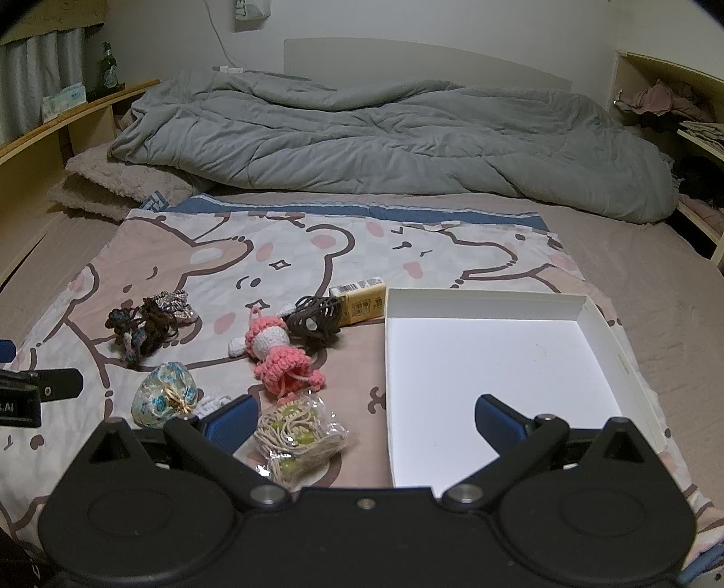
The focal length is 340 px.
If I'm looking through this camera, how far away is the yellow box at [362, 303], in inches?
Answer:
17.5 inches
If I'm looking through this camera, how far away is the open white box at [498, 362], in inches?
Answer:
16.0 inches
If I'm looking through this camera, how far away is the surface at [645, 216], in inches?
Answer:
31.0 inches
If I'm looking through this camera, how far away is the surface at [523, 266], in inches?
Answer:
22.1 inches
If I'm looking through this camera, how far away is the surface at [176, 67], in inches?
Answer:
36.6 inches
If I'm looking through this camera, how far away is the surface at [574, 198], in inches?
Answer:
31.3 inches
